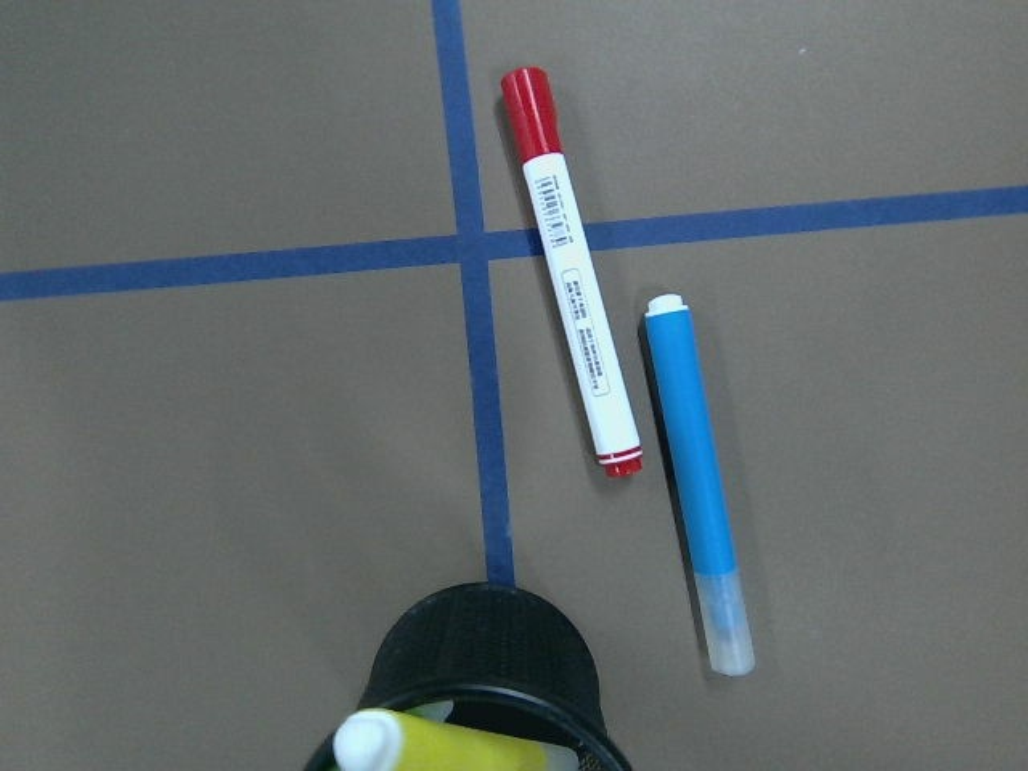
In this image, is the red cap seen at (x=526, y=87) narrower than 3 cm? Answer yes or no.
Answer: Yes.
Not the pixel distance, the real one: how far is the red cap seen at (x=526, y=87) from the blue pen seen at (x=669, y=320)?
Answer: Approx. 9.3 cm.
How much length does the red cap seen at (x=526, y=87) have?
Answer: Approx. 2.9 cm.
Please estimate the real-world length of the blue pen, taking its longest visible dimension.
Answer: Approx. 13.3 cm.
